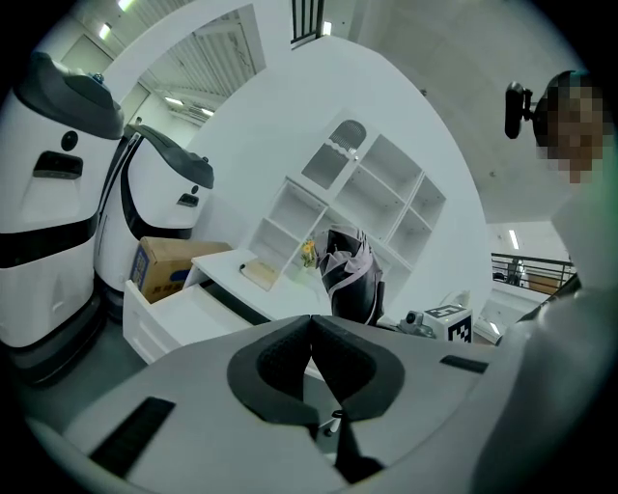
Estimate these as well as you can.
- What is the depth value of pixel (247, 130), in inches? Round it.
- I'd estimate 41 inches.
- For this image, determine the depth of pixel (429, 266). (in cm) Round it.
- It's 115 centimeters away.
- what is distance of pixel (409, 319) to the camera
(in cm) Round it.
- It's about 21 centimeters away.
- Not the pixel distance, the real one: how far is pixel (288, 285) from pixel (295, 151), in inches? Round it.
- Just about 40 inches.
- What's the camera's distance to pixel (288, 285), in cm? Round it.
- About 87 centimeters.
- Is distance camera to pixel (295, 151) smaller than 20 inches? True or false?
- False.
